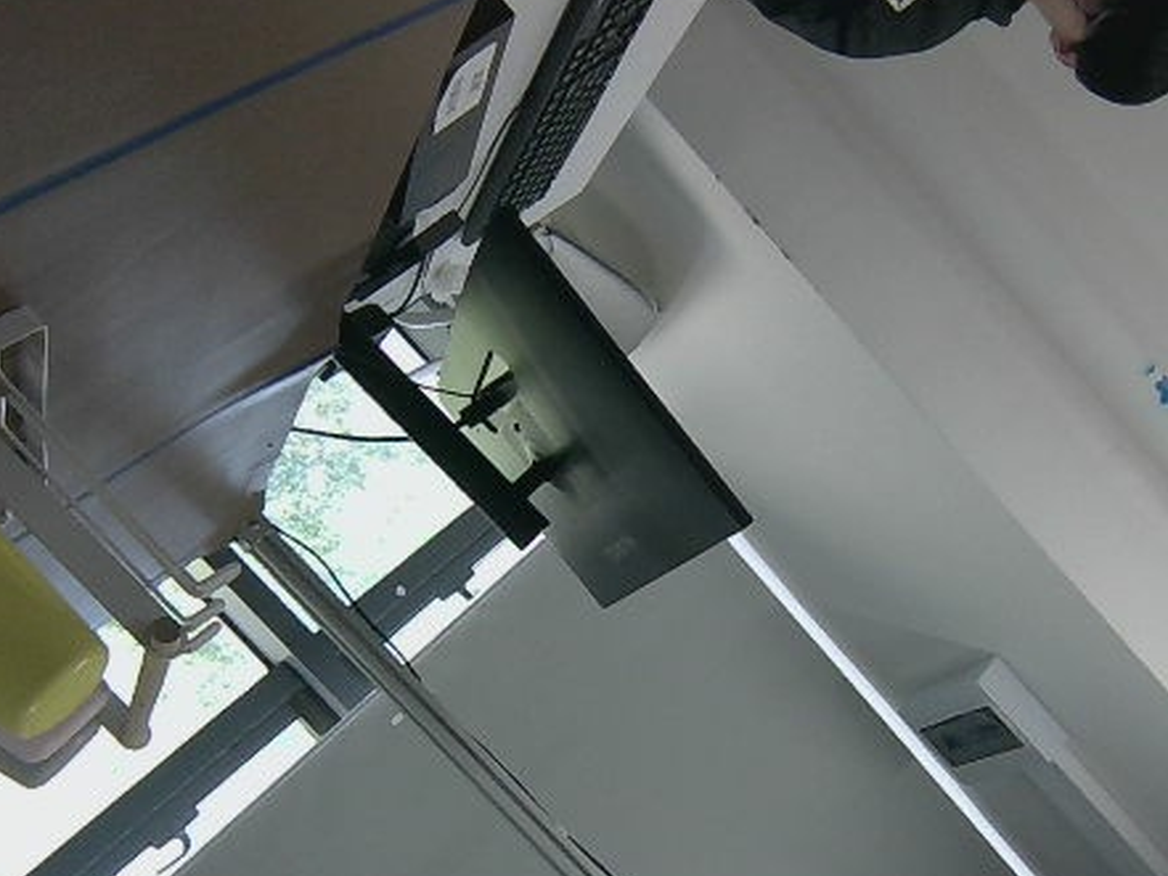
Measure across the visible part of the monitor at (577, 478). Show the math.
Physical size ≈ 31.4 cm
Opposite edges: (453, 319), (655, 578)
Size in pixels = sqrt((655 - 453)^2 + (578 - 319)^2) = 328 px
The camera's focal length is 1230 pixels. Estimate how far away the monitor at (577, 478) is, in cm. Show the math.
Depth = focal length * physical size / size in pixels = 1230 * 31.4 / 328 = 117.8 cm
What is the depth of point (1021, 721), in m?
2.59
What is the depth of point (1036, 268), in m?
2.40
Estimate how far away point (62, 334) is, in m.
0.65
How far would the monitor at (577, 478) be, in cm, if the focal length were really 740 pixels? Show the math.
Depth = focal length * physical size / size in pixels = 740 * 31.4 / 328 = 70.8 cm
